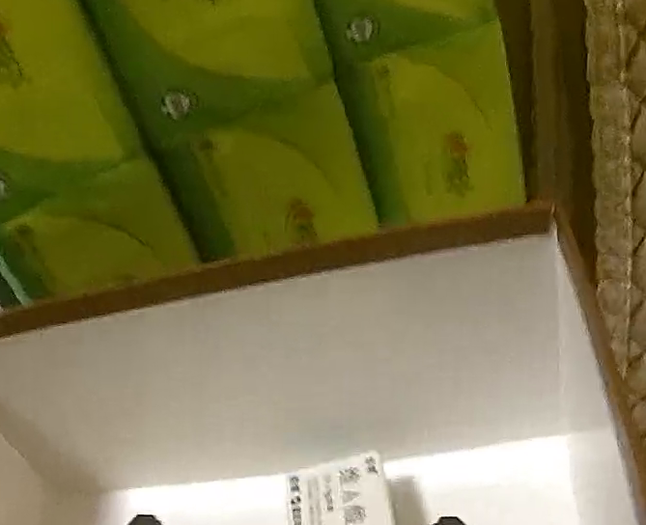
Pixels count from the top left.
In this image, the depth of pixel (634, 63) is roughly 35.2 cm.
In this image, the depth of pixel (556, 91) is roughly 38.4 cm.
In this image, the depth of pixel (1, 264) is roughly 29.1 cm.
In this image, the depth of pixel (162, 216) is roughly 30.3 cm.
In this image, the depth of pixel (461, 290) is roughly 23.6 cm.
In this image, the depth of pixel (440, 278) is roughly 23.4 cm.
